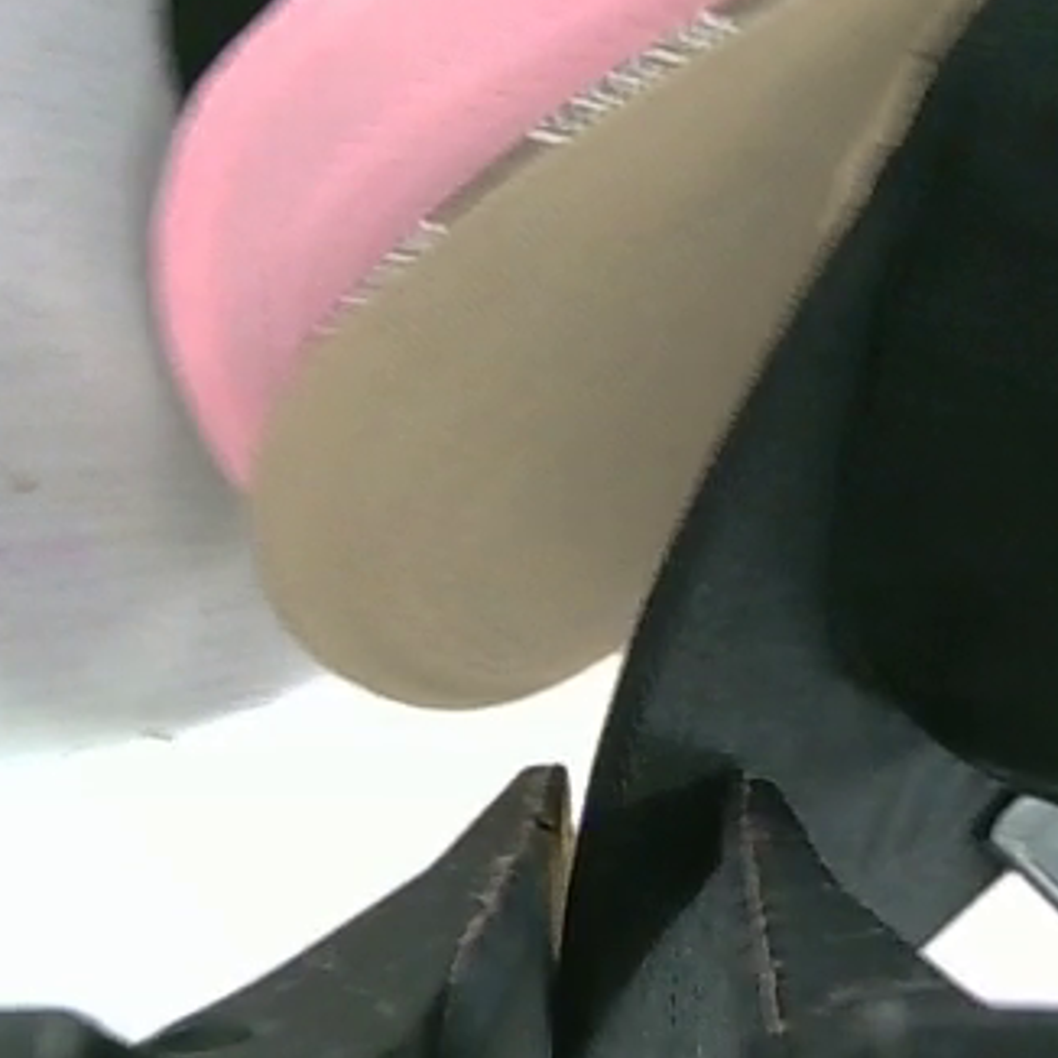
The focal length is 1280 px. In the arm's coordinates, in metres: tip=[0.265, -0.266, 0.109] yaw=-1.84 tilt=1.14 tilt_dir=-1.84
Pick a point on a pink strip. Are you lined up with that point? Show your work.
Pink strip: pixel (481, 1)
Spot straight below the gripper: (50, 567)
Gap right in the picture ≈ 0.024 m
Gap up in the picture ≈ 0.078 m
Picture right, in the arm's axes = (cos(yaw), sin(yaw)) = (cos(-1.84), sin(-1.84)) = (-0.266, -0.964)
Picture up, in the arm's axes = (-sin(yaw), cos(yaw)) = (0.964, -0.266)
Move = gap right × picture right + gap up × picture up = 0.024 × (-0.266, -0.964) + 0.078 × (0.964, -0.266) = (0.069, -0.044) m
New position = tip + move = (0.265, -0.266) + (0.069, -0.044) = (0.334, -0.310) m
Length of the move = √(0.069² + (-0.044)²) = 0.082 m
Lined up (within 0.02 m)? 0.082 ≥ 0.02, so no
